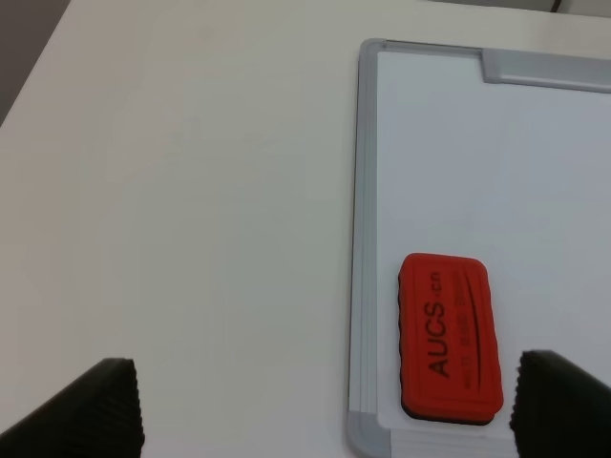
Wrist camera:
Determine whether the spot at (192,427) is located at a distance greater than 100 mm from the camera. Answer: Yes
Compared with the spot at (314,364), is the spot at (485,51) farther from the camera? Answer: Yes
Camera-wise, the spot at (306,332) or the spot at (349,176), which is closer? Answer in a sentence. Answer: The closer one is the spot at (306,332).
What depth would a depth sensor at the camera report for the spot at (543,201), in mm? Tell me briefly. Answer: 430 mm, roughly.
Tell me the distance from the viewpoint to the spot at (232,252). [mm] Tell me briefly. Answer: 383 mm.
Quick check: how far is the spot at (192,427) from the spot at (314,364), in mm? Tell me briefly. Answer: Just about 76 mm.
